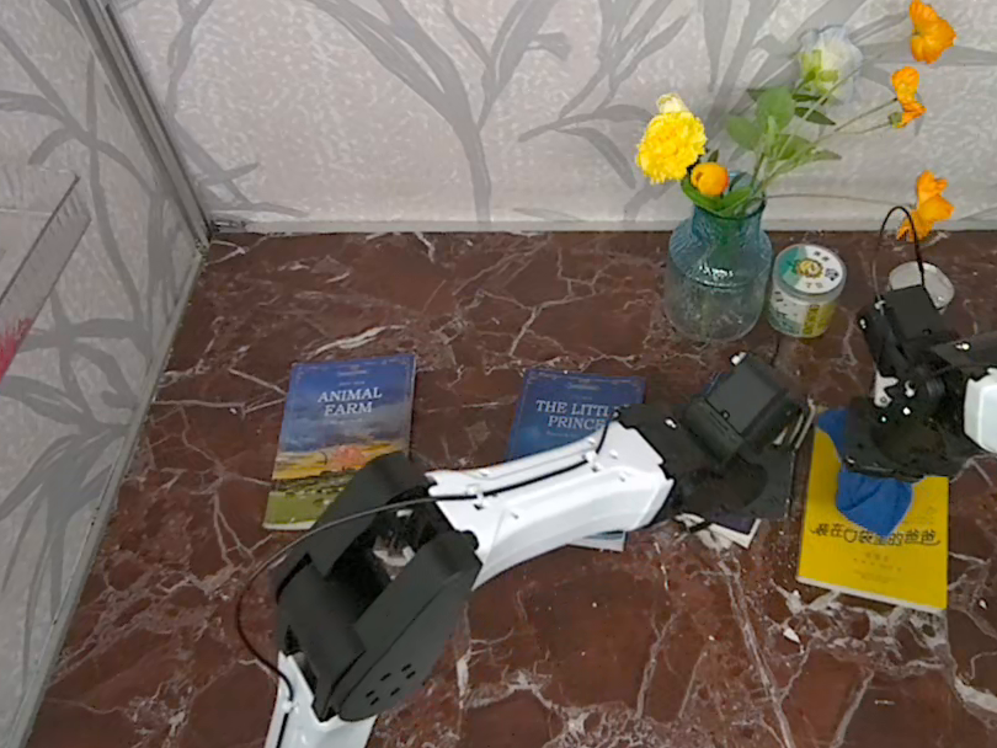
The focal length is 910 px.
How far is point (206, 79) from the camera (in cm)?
109.1
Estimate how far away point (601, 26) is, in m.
1.049
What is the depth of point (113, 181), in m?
1.068
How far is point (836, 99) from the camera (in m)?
1.050
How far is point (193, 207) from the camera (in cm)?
122.1
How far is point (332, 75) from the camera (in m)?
1.089
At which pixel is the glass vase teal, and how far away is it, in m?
(714, 276), 1.030 m
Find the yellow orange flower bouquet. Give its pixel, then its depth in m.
(778, 131), 0.945 m
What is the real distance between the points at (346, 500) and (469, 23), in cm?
67.8
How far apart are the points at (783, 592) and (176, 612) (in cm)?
60.6
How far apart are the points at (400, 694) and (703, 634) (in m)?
0.428
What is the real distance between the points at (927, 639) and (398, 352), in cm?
66.1
